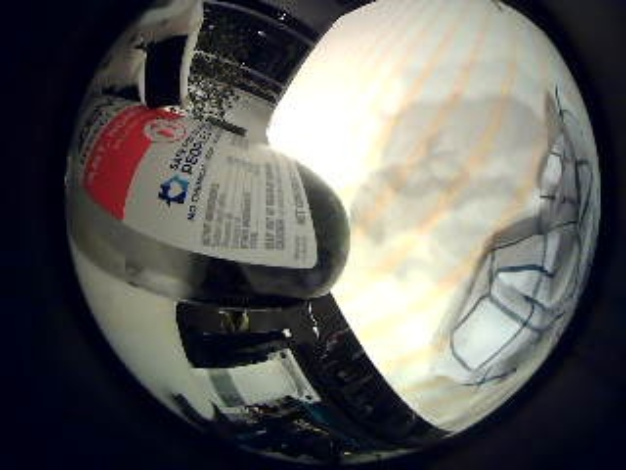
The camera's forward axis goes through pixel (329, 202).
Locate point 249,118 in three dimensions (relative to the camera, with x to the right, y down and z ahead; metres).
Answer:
(-1.533, -1.374, 2.292)

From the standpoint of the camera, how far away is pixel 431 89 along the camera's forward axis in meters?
0.173

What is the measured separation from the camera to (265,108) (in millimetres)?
2373

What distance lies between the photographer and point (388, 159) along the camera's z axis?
8.35 inches

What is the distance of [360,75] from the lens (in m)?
0.311

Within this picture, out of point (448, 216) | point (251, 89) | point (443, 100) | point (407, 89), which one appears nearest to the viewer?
point (448, 216)

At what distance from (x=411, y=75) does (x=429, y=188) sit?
0.719ft

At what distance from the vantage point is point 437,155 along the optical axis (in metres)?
0.159

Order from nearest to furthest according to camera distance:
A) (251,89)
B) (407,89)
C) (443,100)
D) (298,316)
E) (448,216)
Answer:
(448,216) → (443,100) → (407,89) → (298,316) → (251,89)

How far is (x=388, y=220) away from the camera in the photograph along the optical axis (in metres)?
0.191

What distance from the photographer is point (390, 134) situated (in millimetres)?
218

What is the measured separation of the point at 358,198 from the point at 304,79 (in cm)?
78.4

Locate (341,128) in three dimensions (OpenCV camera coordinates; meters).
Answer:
(0.019, -0.146, 0.314)

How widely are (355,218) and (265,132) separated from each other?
2989 mm

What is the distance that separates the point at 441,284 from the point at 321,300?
1234mm

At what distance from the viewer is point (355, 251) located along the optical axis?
0.709 ft

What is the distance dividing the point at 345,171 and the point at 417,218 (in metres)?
0.155

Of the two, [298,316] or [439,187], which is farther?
[298,316]

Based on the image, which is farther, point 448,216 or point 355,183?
point 355,183

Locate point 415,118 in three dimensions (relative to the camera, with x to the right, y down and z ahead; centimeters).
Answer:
(12.5, -11.3, 18.9)

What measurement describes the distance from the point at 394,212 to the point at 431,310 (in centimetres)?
13.2

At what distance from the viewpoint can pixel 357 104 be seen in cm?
29.5

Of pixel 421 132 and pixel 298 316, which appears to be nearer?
pixel 421 132
